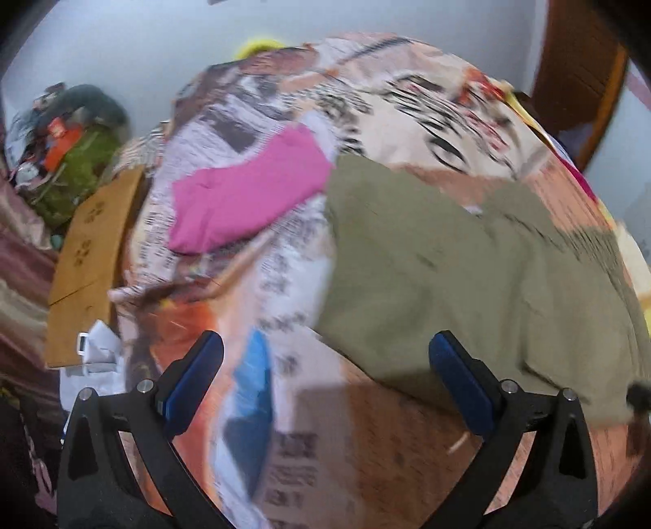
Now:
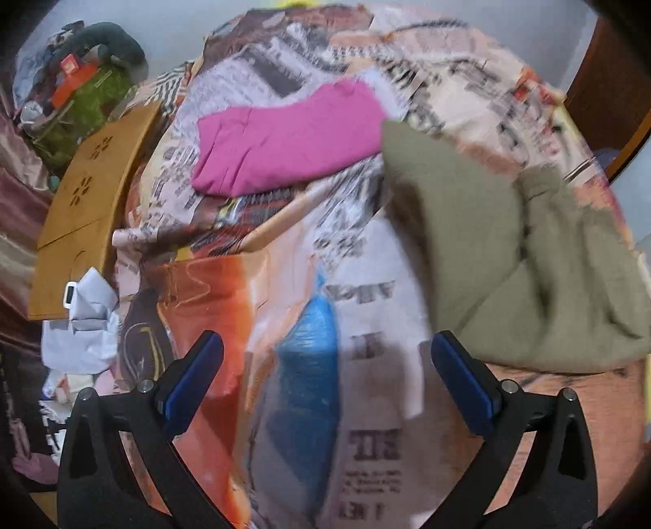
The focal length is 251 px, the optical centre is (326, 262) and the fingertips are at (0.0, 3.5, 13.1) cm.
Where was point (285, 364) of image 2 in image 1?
[238, 384]
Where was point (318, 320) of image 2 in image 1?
[256, 348]
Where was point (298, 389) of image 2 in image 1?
[245, 401]
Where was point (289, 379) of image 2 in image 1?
[240, 395]
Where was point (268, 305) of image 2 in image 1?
[230, 339]
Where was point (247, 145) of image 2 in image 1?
[209, 205]
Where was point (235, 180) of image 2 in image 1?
[203, 238]
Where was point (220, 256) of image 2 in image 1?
[193, 303]
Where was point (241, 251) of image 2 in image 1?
[208, 298]
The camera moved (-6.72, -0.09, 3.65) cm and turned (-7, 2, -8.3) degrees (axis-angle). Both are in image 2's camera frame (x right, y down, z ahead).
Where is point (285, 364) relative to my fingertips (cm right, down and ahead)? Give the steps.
Match in image 1: (238, 384)
Lens distortion: too large to triangulate
Estimated depth ≈ 15.9 cm
Right of the camera ≈ -2.8 cm
Down from the camera ≈ 6.9 cm
From the fingertips = (right, down, depth) − fingertips = (-2.8, 6.9, 15.9) − (0.0, 3.5, 13.1) = (-2.8, 3.4, 2.8) cm
Between the fingers? no
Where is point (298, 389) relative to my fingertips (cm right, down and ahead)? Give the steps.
Match in image 1: (245, 401)
Lens distortion: too large to triangulate
Estimated depth ≈ 14.5 cm
Right of the camera ≈ -1.8 cm
Down from the camera ≈ 8.1 cm
From the fingertips = (right, down, depth) − fingertips = (-1.8, 8.1, 14.5) − (0.0, 3.5, 13.1) = (-1.8, 4.6, 1.4) cm
Between the fingers? no
